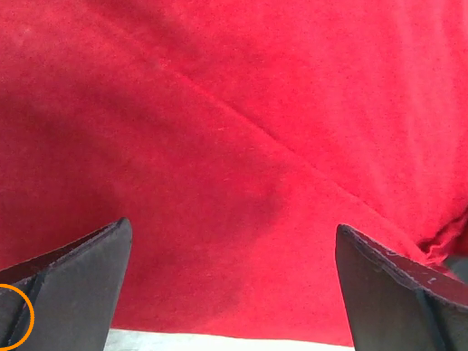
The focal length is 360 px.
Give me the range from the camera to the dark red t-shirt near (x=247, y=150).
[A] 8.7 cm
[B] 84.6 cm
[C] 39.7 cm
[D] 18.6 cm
D
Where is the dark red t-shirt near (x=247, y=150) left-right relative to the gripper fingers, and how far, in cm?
Right by 0.6 cm
